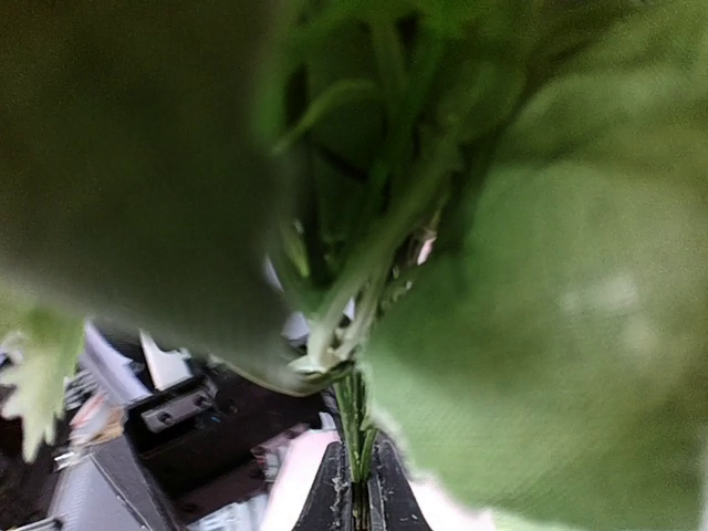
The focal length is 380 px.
point (139, 427) depth: 15 centimetres
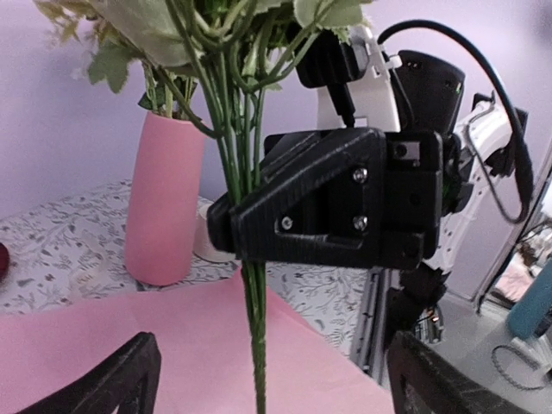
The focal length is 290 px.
point (477, 19) depth: 48 centimetres
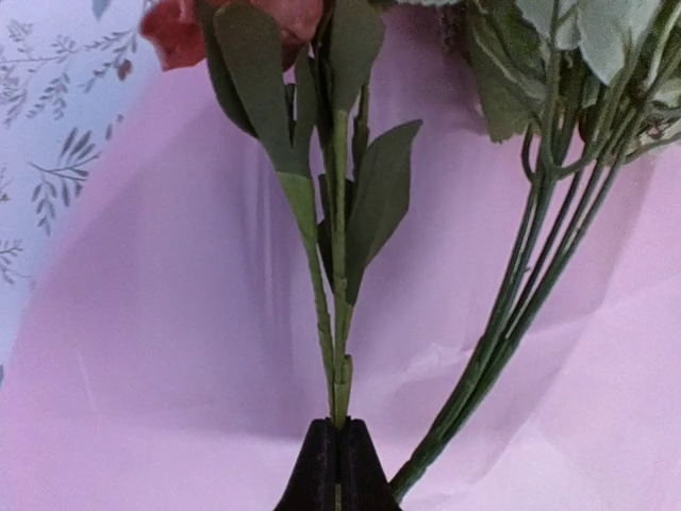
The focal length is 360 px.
point (350, 254) depth: 9 centimetres
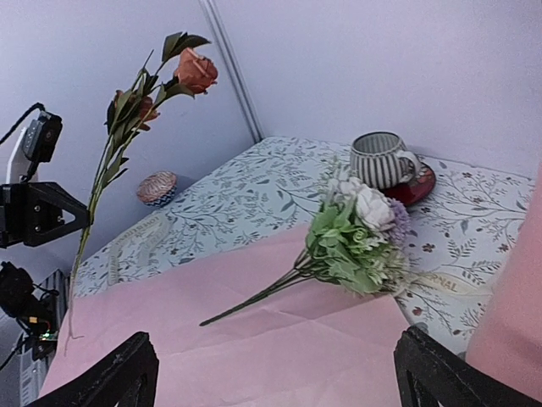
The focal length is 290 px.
point (24, 181) depth: 24 centimetres
